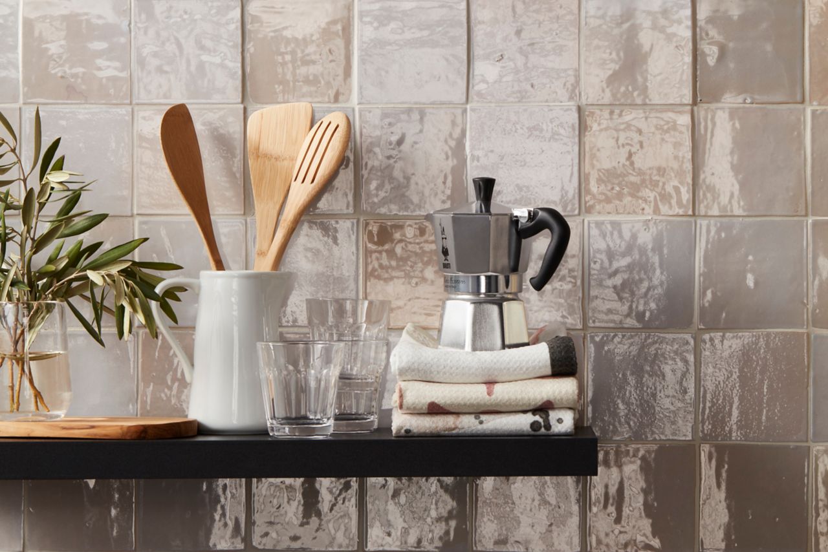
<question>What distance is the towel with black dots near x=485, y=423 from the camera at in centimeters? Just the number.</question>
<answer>105.1</answer>
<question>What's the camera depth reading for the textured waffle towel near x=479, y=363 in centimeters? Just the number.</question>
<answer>105.9</answer>
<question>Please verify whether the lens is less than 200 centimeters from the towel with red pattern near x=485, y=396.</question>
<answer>Yep</answer>
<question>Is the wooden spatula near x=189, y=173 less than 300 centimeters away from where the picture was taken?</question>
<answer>Yep</answer>
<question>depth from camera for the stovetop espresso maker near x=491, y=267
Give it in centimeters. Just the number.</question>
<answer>110.7</answer>
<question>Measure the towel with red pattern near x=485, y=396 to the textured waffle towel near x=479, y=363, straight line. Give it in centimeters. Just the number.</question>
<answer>3.0</answer>
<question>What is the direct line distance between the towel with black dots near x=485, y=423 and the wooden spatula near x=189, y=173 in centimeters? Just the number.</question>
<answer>37.6</answer>
